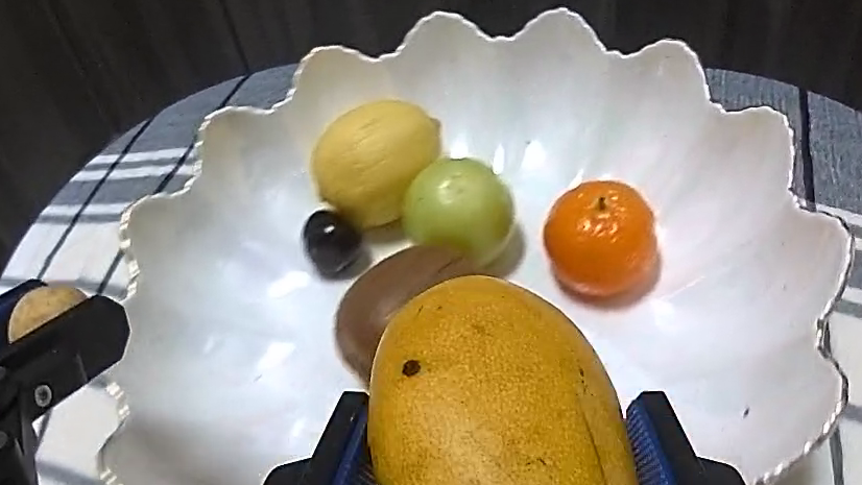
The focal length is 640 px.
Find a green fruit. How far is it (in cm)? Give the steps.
Position in the image: (454, 204)
Opposite edges: (408, 187), (513, 224)
Size in pixels = √((513 - 408)² + (224 - 187)²) = 111 px
True size ≈ 4.6 cm
Depth = focal length × true size / size in pixels = 640 × 4.6 / 111 = 26.5 cm
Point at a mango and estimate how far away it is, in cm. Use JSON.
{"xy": [501, 455], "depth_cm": 9.2}
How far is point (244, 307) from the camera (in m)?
0.275
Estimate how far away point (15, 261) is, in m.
0.333
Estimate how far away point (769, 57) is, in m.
0.750
